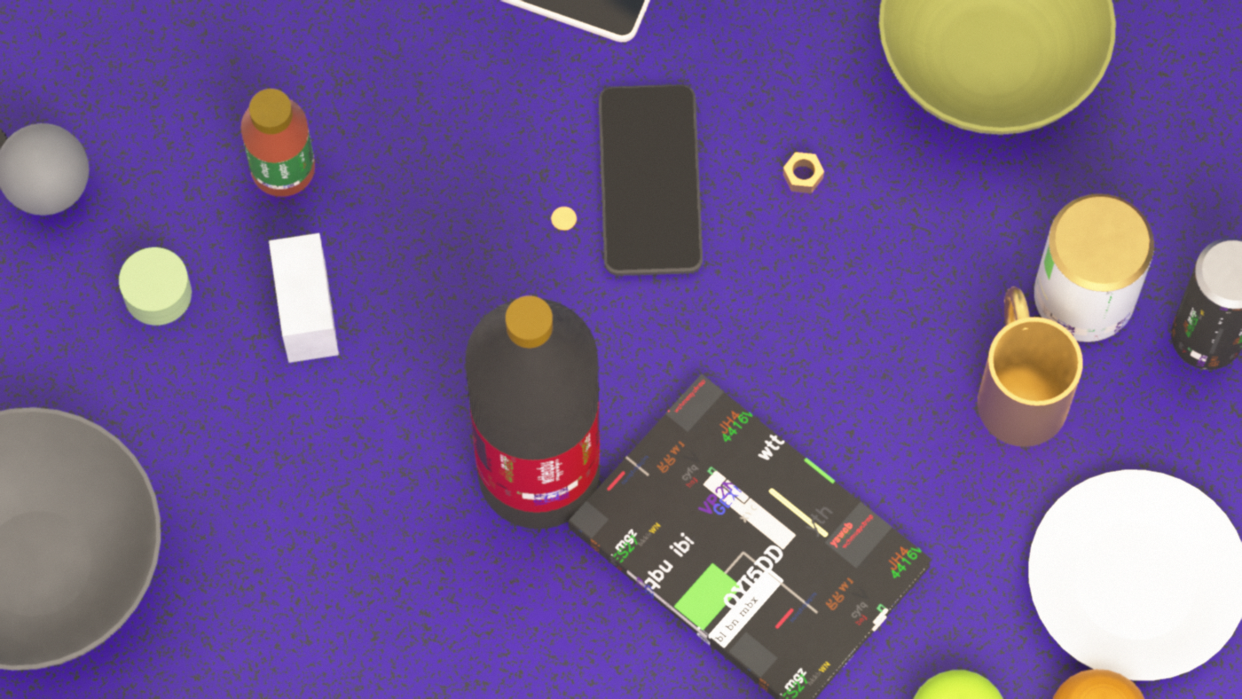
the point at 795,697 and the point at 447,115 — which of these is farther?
the point at 447,115

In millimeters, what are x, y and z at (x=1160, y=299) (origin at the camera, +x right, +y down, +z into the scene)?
(394, -37, 2759)

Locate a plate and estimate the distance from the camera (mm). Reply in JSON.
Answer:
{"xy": [1137, 575], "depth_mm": 2682}

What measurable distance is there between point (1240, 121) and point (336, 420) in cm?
70.6

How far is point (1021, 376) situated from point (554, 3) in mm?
450

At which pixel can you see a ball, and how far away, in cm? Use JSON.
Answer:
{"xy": [43, 168], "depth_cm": 272.5}

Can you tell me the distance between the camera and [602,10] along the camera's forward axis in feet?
9.29

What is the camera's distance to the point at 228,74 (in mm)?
2821

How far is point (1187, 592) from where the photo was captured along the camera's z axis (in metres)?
2.68

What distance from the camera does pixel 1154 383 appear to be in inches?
107.74

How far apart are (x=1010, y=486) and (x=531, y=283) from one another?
1.242 ft

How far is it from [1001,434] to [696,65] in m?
0.37

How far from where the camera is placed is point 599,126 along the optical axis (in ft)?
9.21

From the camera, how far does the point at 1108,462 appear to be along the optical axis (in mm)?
2716

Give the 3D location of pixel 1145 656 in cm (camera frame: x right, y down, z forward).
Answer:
(36.8, 21.6, 265.4)

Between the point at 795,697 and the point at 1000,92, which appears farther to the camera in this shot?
the point at 1000,92

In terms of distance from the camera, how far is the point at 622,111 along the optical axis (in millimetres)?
2802

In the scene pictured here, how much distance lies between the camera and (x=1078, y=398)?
2.73m
